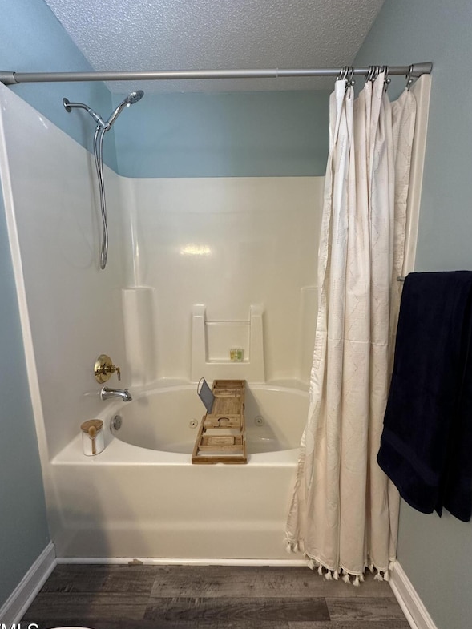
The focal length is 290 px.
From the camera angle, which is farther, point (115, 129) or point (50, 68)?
point (115, 129)

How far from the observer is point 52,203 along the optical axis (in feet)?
4.17

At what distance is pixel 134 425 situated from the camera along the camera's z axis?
69.4 inches

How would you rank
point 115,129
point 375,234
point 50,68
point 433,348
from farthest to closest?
point 115,129 → point 50,68 → point 375,234 → point 433,348

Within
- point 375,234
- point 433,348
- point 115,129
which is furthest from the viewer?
point 115,129

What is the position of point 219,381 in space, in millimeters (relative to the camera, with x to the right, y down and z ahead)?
(-110, 466, 2023)

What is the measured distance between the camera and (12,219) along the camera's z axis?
107cm

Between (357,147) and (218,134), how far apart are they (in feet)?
4.06

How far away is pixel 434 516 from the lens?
909 mm

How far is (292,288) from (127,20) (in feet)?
5.30

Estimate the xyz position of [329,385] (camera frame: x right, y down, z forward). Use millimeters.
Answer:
(347, 261, 1056)

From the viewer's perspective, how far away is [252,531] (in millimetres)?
1212

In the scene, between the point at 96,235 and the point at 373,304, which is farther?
the point at 96,235

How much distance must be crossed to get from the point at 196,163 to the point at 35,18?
3.13ft

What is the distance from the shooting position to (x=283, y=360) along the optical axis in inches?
82.8

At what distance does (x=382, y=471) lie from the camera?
3.50 ft

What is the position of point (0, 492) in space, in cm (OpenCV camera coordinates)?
(-81, 61, 101)

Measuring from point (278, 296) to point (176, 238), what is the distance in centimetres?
82

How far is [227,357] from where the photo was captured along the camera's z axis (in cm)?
209

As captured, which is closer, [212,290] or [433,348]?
[433,348]

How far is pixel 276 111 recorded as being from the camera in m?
1.93

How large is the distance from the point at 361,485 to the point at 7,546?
1.28m

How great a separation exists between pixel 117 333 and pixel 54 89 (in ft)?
4.10
